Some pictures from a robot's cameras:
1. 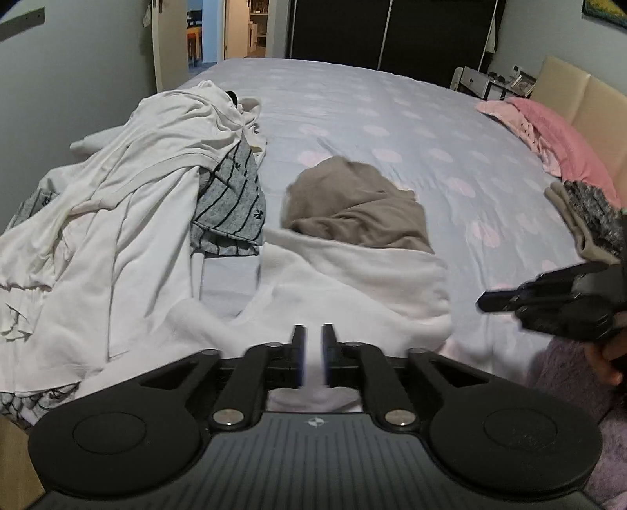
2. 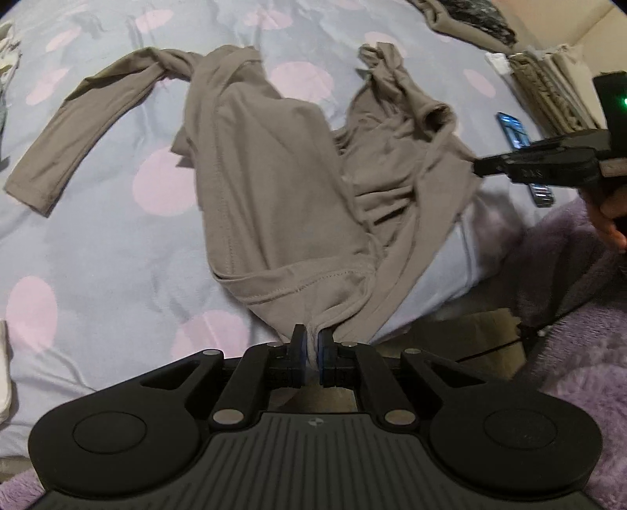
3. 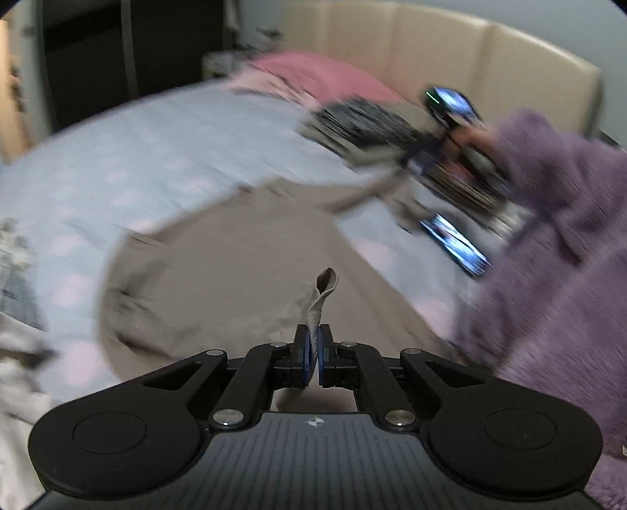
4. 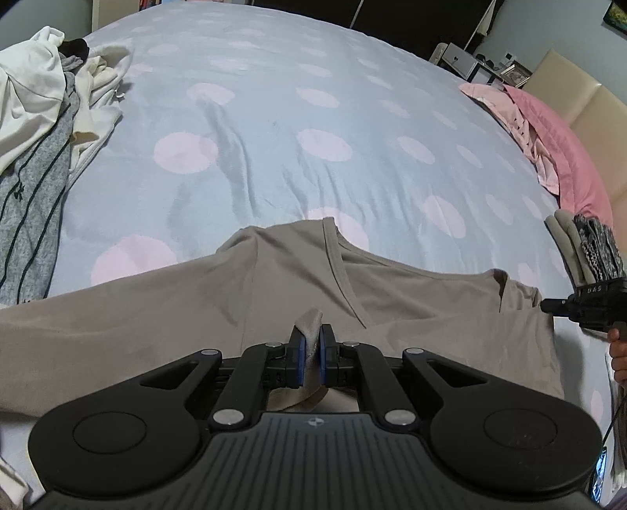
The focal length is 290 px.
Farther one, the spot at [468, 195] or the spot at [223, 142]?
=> Between the spot at [223, 142] and the spot at [468, 195], the one that lies farther from the camera is the spot at [468, 195].
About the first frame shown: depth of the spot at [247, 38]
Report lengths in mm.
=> The spot at [247, 38] is at a depth of 3040mm.
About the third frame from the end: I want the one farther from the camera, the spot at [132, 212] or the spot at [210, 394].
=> Of the spot at [132, 212] and the spot at [210, 394], the one sitting further away is the spot at [132, 212].
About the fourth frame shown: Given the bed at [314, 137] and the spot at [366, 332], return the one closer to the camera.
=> The nearer to the camera, of the bed at [314, 137] and the spot at [366, 332], is the spot at [366, 332].
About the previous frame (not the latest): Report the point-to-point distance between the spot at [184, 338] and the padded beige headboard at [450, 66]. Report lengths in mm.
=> Measured in 3D, the distance from the spot at [184, 338] to the padded beige headboard at [450, 66] is 1293mm.
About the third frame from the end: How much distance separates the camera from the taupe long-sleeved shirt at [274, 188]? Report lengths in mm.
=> The image puts the taupe long-sleeved shirt at [274, 188] at a depth of 186mm.
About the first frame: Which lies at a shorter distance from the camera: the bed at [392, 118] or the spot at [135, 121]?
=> Between the bed at [392, 118] and the spot at [135, 121], the one that comes first in depth is the spot at [135, 121].
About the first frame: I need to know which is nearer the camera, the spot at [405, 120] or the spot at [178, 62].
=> From the camera's viewpoint, the closer of the spot at [405, 120] and the spot at [178, 62] is the spot at [405, 120].
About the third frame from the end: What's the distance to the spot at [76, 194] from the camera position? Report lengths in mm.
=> Judging by eye, the spot at [76, 194] is 186mm from the camera.
